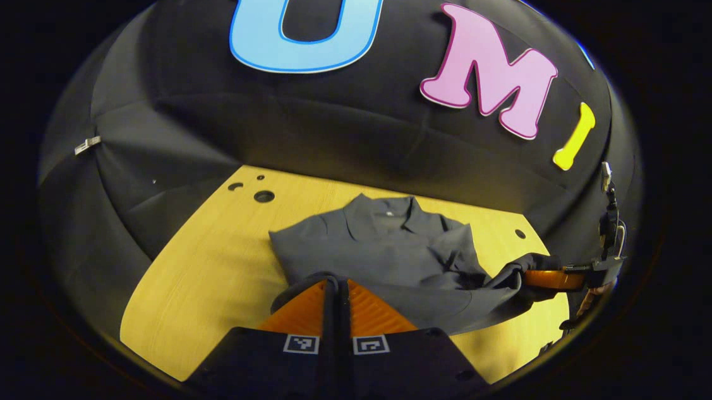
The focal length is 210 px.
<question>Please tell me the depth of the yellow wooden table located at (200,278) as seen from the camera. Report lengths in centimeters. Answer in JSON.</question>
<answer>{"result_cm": 24.8}</answer>
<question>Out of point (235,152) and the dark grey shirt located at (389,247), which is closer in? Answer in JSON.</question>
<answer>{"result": "dark grey shirt located at (389,247)"}</answer>
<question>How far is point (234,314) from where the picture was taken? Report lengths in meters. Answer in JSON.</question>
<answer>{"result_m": 0.219}</answer>
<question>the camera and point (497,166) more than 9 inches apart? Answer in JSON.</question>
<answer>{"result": true}</answer>
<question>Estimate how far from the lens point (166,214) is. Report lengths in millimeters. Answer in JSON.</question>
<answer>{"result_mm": 446}</answer>
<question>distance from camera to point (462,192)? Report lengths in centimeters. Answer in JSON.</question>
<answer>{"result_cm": 55.7}</answer>
